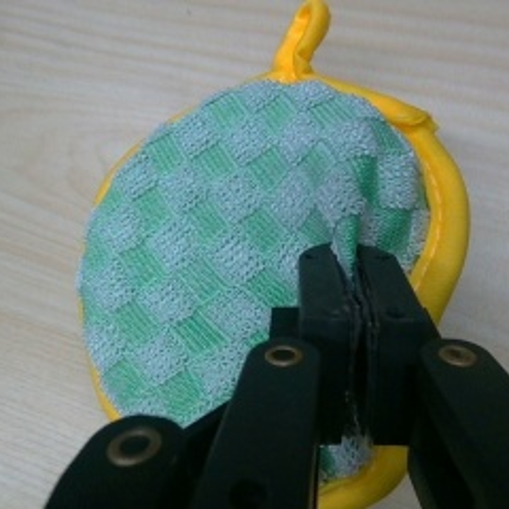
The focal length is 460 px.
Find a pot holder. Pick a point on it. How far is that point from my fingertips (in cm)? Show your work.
Where the fingertips would meet: at (339, 280), depth ≈ 11.2 cm
Pot holder: at (302, 164), depth ≈ 11.8 cm
Forward = object depth - fingertip depth = 11.8 - 11.2 = 0.6 cm
Right of the fingertips ≈ -0.9 cm
Down from the fingertips ≈ -2.9 cm
Distance = √(forward² + right² + down²) = √(0.6² + (-0.9)² + (-2.9)²) = 3.1 cm
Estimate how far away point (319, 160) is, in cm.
11.7
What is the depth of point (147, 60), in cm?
19.0
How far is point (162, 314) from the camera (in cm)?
11.5
